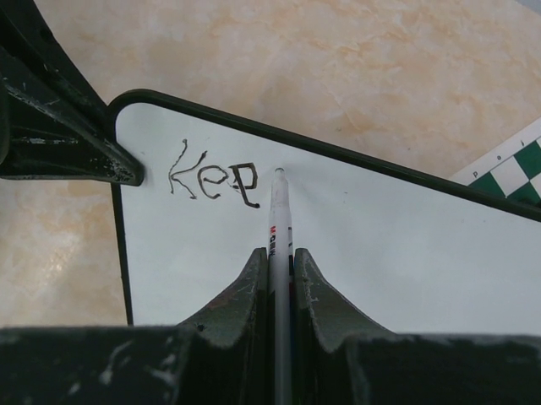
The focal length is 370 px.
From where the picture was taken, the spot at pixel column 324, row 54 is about 17.0 inches away.
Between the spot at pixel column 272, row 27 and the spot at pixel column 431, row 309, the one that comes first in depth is the spot at pixel column 431, row 309.
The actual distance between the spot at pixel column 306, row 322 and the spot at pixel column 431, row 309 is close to 8.0 inches.
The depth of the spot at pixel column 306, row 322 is 2.9 inches.
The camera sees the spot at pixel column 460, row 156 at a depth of 16.7 inches.
